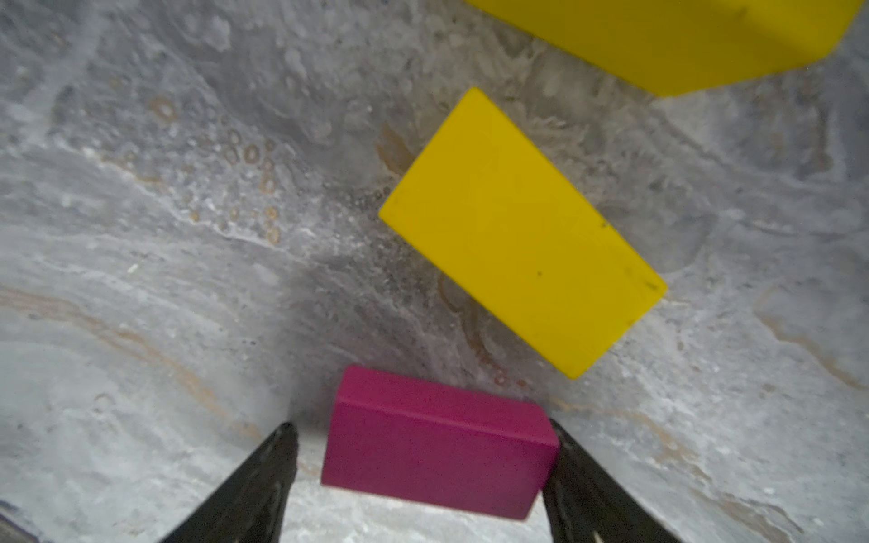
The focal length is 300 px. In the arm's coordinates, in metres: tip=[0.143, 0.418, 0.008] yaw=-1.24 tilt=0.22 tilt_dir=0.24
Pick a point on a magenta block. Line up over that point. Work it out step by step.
Magenta block: pixel (436, 451)
Going straight down, the gripper lands at: (424, 439)
Gap right in the image ≈ 0.004 m
Gap up in the image ≈ 0.007 m, after correcting for the viewing angle (in raw pixels, the point is below the landing spot)
Image right, in the arm's axes = (cos(yaw), sin(yaw)) = (cos(-1.24), sin(-1.24)) = (0.325, -0.946)
Image up, in the arm's axes = (-sin(yaw), cos(yaw)) = (0.946, 0.325)
Move = gap right × image right + gap up × image up = 0.004 × (0.325, -0.946) + 0.007 × (0.946, 0.325) = (0.008, -0.002) m
Target = tip + move = (0.143, 0.418) + (0.008, -0.002) = (0.151, 0.416) m
Distance to move = √(0.008² + (-0.002)²) = 0.008 m
Lined up to begin with (within 0.02 m)? 0.008 < 0.02, so yes
